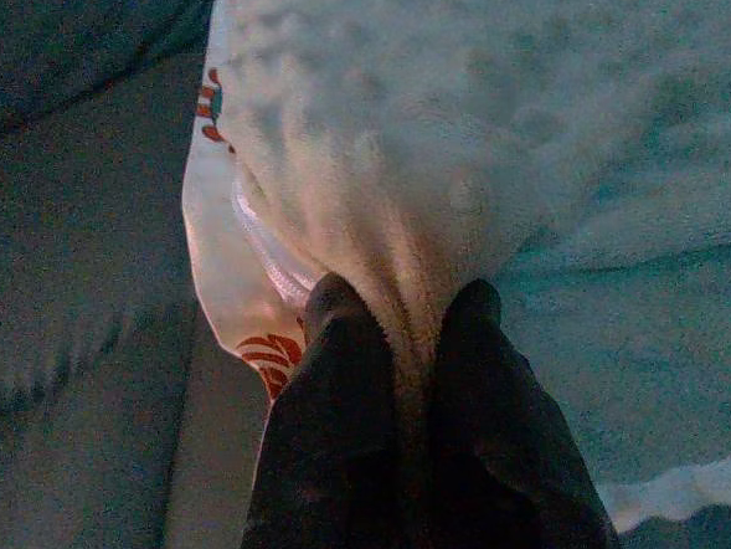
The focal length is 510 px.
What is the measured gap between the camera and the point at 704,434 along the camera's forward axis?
9.1 centimetres

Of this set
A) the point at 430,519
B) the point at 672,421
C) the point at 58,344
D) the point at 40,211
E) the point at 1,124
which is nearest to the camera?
the point at 430,519

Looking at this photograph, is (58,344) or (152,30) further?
(152,30)

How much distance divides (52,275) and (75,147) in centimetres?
12.0

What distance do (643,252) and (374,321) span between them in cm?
6.1

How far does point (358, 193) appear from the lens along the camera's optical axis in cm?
8.6

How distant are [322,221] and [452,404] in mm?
42

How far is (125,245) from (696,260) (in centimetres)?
25.5

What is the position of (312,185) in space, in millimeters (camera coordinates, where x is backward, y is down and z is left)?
(-97, -17, 10)

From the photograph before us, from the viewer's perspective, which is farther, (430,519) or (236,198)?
(236,198)

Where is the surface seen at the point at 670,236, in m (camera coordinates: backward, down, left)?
(-0.099, -0.007, -0.060)

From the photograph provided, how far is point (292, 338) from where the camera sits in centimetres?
12.1

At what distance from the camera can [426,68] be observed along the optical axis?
121 mm

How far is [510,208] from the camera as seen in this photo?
0.09 metres

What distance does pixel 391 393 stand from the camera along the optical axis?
63 mm

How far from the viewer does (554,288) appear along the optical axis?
0.337ft

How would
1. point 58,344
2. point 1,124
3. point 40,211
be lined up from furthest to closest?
point 1,124 → point 40,211 → point 58,344

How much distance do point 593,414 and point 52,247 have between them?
297mm

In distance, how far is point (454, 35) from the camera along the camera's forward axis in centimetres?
12.6

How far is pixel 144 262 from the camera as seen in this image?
0.834 feet

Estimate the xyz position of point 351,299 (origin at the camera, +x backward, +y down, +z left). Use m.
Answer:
(-0.075, 0.004, 0.002)

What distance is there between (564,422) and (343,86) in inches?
3.48
